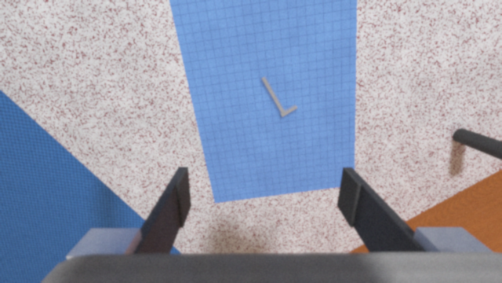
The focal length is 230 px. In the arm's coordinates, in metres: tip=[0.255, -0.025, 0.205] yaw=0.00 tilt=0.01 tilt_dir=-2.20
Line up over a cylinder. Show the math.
Cylinder: pixel (479, 142)
Going straight down, the gripper lands at: (252, 97)
Error right in the image ≈ 0.343 m
Error up in the image ≈ -0.058 m
Image right, in the arm's axes = (cos(yaw), sin(yaw)) = (cos(0.00), sin(0.00)) = (1.000, 0.000)
Image up, in the arm's axes = (-sin(yaw), cos(yaw)) = (0.000, 1.000)
Move = error right × image right + error up × image up = 0.343 × (1.000, 0.000) + (-0.058) × (0.000, 1.000) = (0.343, -0.058) m
Target = tip + move = (0.255, -0.025) + (0.343, -0.058) = (0.598, -0.083) m
Distance to move = √(0.343² + (-0.058)²) = 0.348 m
Lined up before moving (within 0.02 m)? 0.348 ≥ 0.02, so no
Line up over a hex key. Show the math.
Hex key: pixel (276, 99)
Going straight down, the gripper lands at: (252, 97)
Error right in the image ≈ 0.037 m
Error up in the image ≈ -0.002 m
Image right, in the arm's axes = (cos(yaw), sin(yaw)) = (cos(0.00), sin(0.00)) = (1.000, 0.000)
Image up, in the arm's axes = (-sin(yaw), cos(yaw)) = (0.000, 1.000)
Move = error right × image right + error up × image up = 0.037 × (1.000, 0.000) + (-0.002) × (0.000, 1.000) = (0.037, -0.002) m
Target = tip + move = (0.255, -0.025) + (0.037, -0.002) = (0.292, -0.027) m
Distance to move = √(0.037² + (-0.002)²) = 0.037 m
Lined up before moving (within 0.02 m)? 0.037 ≥ 0.02, so no
